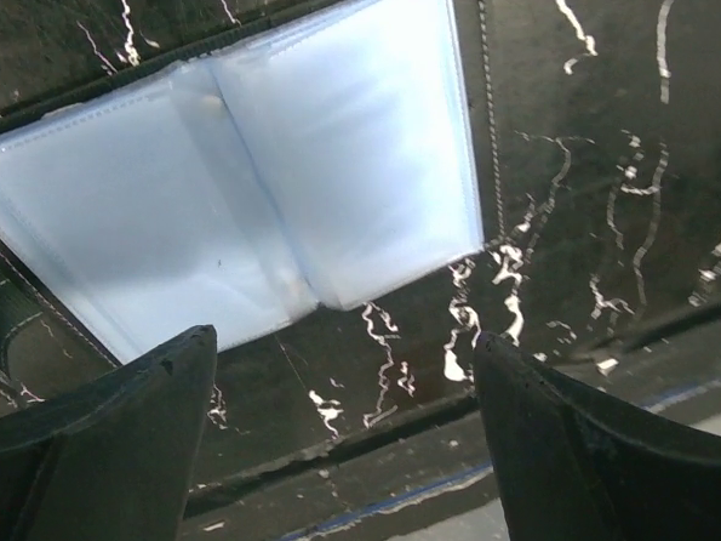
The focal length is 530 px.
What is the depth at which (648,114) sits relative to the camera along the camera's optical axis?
0.185m

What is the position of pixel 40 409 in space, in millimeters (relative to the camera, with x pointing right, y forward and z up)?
(-54, 87, -24)

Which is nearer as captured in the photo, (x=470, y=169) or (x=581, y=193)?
(x=470, y=169)

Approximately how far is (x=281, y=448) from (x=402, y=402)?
6.6cm

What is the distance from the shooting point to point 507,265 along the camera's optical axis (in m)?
0.216

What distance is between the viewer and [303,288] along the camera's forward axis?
184 mm

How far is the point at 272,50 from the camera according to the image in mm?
133

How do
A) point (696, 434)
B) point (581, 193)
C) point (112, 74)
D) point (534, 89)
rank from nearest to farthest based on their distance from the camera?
point (696, 434), point (112, 74), point (534, 89), point (581, 193)

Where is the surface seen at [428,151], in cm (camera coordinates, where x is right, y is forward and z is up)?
(2.0, 15.9, 3.6)

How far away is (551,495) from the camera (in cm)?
9.3

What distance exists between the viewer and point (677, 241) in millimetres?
235

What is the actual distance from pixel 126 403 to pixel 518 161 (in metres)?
0.146

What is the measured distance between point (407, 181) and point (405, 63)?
3.5cm

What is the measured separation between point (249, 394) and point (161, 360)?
121 mm

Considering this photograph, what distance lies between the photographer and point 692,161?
205 millimetres

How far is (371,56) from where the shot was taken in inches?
5.49

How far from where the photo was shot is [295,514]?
31.6 centimetres

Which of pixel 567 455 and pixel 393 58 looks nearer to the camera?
pixel 567 455

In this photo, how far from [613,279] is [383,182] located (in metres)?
0.138

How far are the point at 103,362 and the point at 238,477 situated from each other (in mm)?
112

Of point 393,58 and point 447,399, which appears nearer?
point 393,58

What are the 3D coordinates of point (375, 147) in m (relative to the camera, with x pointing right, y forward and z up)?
(0.004, 0.155, 0.036)

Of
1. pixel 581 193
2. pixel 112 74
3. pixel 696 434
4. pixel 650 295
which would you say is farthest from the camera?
pixel 650 295
